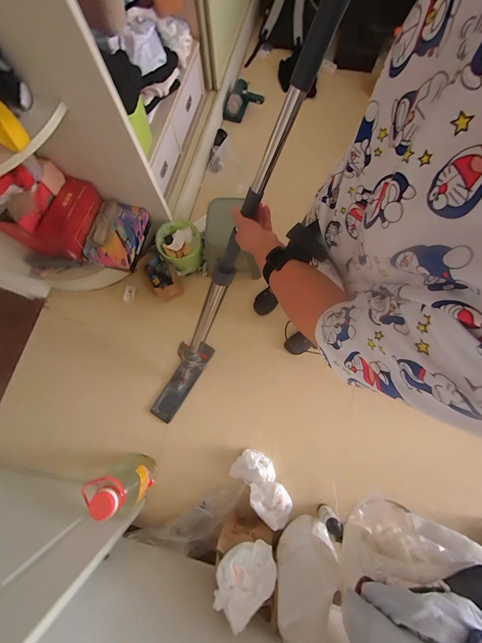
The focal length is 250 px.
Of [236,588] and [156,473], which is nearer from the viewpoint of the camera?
[236,588]

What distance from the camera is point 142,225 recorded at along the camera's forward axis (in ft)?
3.751

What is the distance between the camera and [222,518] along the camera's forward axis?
1.090 m

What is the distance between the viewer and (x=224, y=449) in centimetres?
120.5

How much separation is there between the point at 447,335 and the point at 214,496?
1.250 metres

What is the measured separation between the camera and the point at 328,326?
305mm

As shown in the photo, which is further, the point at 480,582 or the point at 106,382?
the point at 106,382

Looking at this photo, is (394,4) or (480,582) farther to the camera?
(394,4)

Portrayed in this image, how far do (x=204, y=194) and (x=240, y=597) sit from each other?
5.495 feet

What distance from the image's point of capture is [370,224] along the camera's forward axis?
23.7cm

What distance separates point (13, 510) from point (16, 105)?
4.299 ft

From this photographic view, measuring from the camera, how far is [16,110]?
26.71 inches

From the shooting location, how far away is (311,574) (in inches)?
36.45

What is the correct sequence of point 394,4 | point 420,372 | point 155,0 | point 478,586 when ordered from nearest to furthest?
point 420,372, point 478,586, point 155,0, point 394,4

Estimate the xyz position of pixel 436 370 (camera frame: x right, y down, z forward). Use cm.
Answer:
(13.5, 3.4, 17.6)

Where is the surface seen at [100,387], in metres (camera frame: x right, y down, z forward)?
(-0.697, 0.328, 1.264)

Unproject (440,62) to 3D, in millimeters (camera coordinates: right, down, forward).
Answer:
(150, -194, 191)

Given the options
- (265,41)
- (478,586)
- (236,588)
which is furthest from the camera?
(265,41)

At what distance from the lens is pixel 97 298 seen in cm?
130.6

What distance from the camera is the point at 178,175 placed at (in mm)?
1299

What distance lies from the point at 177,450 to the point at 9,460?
71.7 centimetres

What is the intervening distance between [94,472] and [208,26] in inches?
85.41

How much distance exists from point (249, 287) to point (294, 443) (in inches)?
32.11
